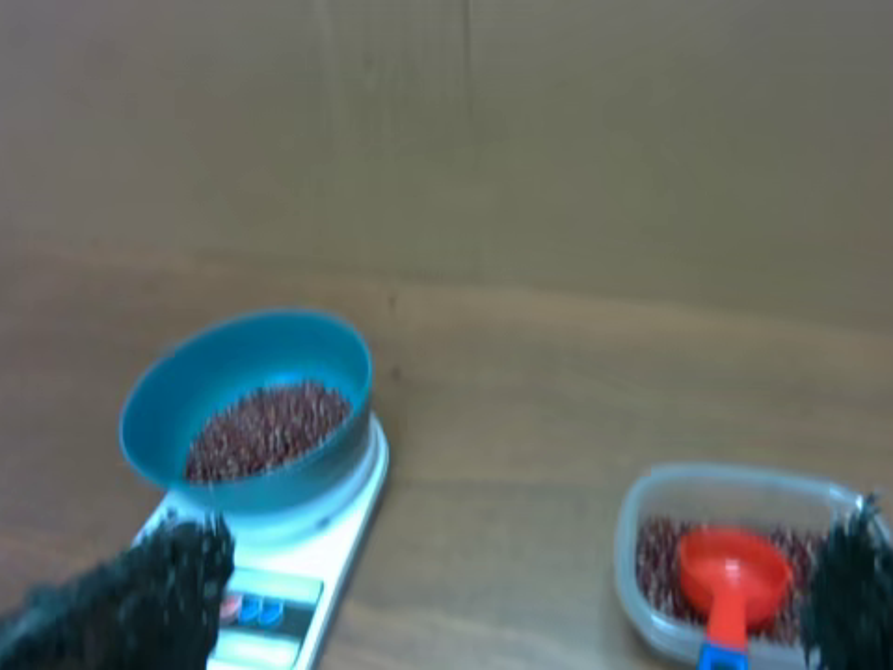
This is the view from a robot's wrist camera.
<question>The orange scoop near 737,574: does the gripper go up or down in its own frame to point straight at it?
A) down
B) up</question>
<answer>A</answer>
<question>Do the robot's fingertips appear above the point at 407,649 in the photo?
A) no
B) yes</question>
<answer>B</answer>
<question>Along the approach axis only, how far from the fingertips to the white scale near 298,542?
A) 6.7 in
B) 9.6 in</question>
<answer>B</answer>
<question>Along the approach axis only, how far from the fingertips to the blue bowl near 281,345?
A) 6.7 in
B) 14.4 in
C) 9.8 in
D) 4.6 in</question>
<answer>B</answer>
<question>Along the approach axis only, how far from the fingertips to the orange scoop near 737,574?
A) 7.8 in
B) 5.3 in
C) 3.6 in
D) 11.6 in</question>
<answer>A</answer>
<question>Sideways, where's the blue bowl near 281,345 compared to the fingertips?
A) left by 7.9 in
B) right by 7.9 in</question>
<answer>A</answer>
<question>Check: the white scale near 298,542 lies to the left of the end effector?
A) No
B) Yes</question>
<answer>B</answer>
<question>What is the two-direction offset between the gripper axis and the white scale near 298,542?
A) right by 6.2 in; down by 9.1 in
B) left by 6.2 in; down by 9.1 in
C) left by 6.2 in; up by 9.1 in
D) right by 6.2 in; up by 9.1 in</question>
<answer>B</answer>
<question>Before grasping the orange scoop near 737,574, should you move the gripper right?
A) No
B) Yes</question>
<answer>B</answer>
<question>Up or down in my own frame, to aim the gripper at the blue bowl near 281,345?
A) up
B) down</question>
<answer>B</answer>
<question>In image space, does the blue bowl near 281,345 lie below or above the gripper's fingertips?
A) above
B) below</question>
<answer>A</answer>
